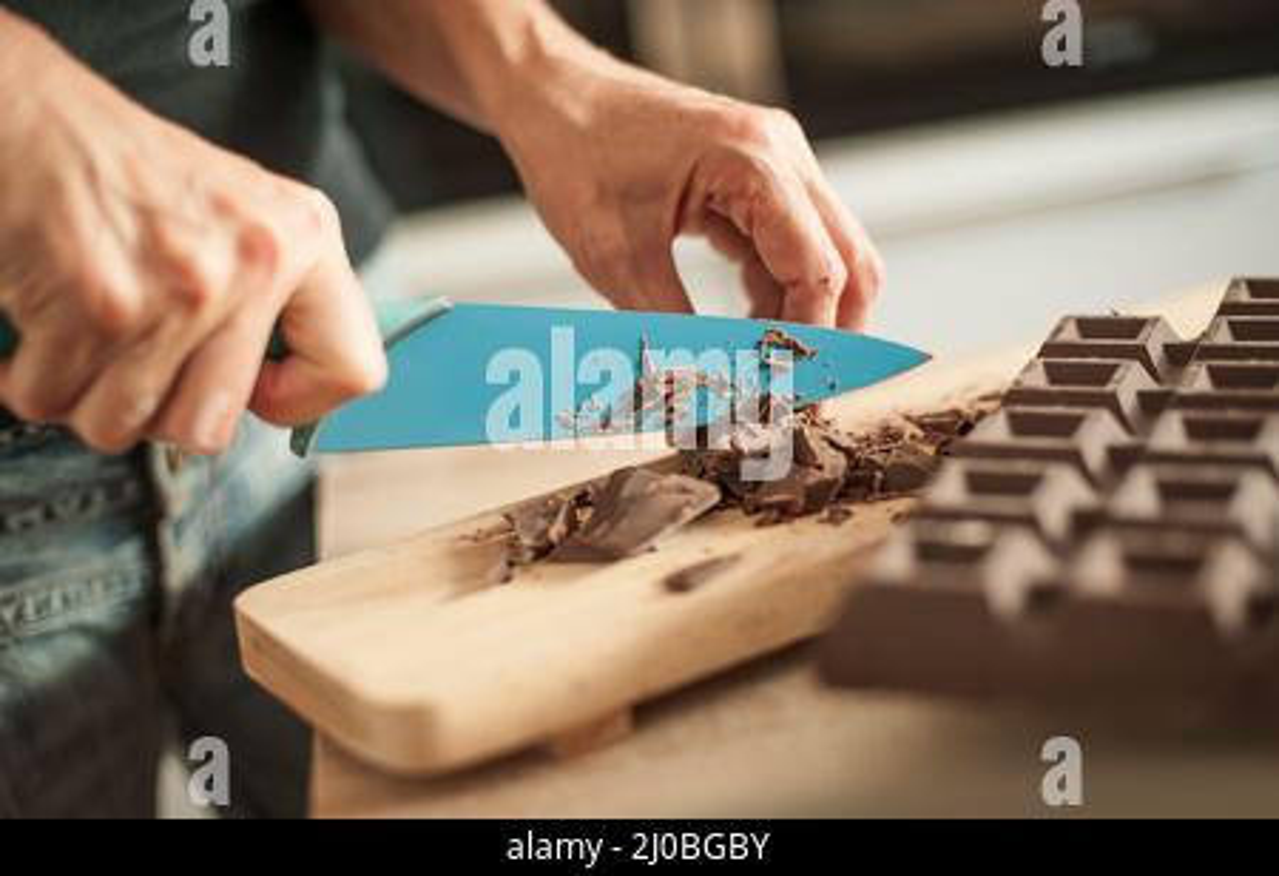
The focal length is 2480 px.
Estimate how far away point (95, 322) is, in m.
0.584
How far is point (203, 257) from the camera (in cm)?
58.9
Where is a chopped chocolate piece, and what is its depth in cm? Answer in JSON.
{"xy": [638, 516], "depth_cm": 65.9}
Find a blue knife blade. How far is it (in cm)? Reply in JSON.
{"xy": [555, 374], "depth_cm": 68.3}
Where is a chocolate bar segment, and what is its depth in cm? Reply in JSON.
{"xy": [1047, 439], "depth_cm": 62.6}
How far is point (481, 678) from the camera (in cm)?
58.5
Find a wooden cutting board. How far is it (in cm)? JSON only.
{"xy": [561, 624], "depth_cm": 60.9}
